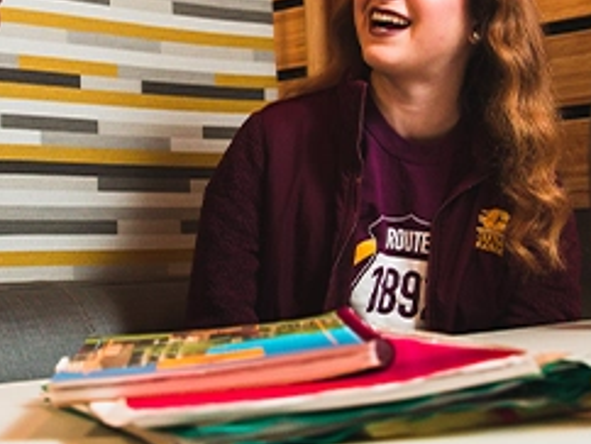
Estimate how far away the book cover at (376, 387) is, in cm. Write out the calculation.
Opposite edges: (99, 421), (521, 349)
Real span ≈ 26.1 cm
Span in the image = √((521 − 99)² + (421 − 349)²) = 428 px
Focal length ≈ 1340 px
Depth = focal length × real span ÷ span in the image = 1340 × 26.1 ÷ 428 = 81.7 cm
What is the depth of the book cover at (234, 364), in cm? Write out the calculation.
Opposite edges: (45, 384), (386, 345)
Real span ≈ 22.8 cm
Span in the image = √((386 − 45)² + (384 − 345)²) = 343 px
Depth = focal length × real span ÷ span in the image = 1340 × 22.8 ÷ 343 = 89.1 cm
